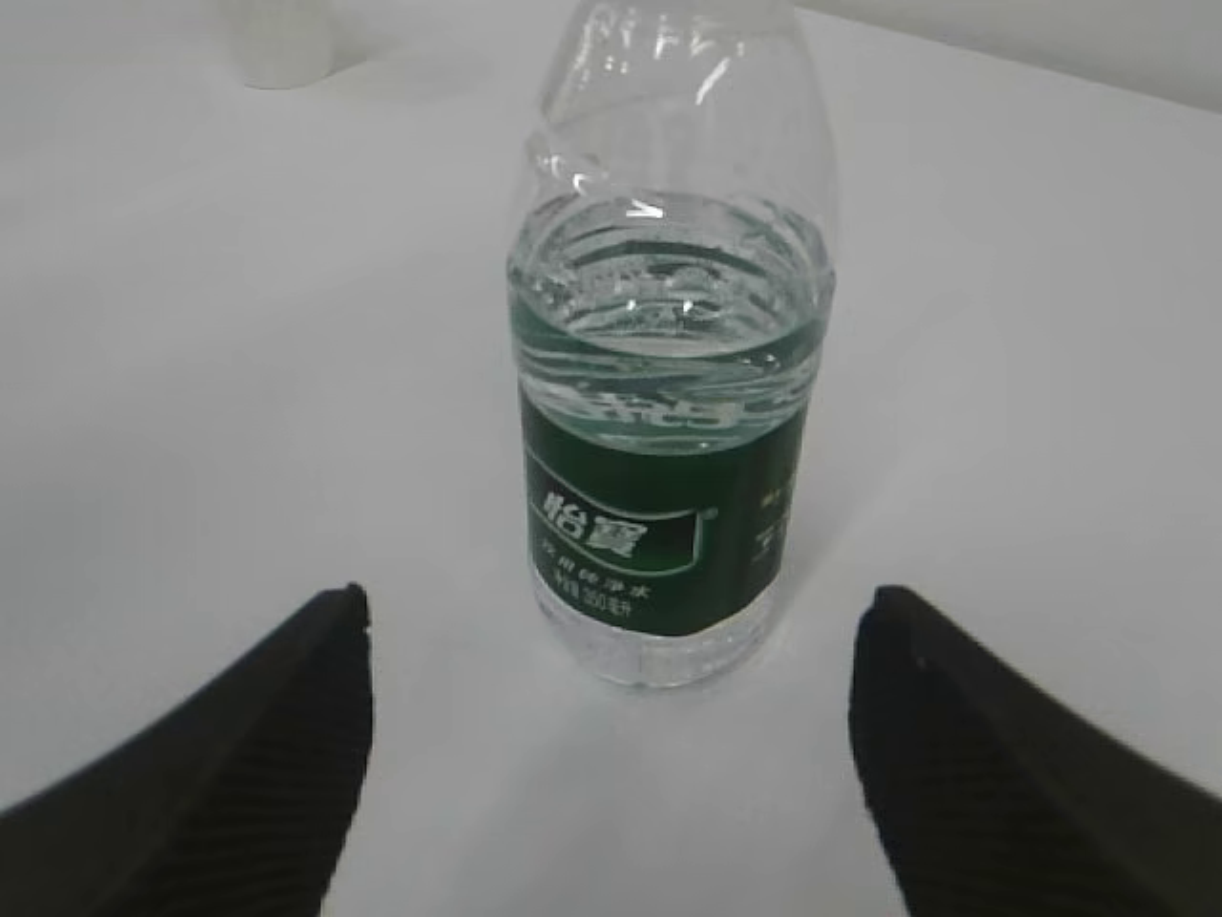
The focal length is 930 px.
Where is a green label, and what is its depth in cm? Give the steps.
Pixel: (659, 545)
Edge pixels: (530, 513), (785, 528)
Apparent size = sqrt((785 - 530)^2 + (528 - 513)^2) = 255 px
Physical size: about 5.4 cm
Distance = focal length * physical size / apparent size = 930 * 5.4 / 255 = 19.7 cm
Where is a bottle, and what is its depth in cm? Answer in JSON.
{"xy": [673, 277], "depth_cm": 15.0}
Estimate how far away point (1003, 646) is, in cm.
22.7
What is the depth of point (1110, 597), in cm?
23.8
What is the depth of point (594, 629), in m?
0.205
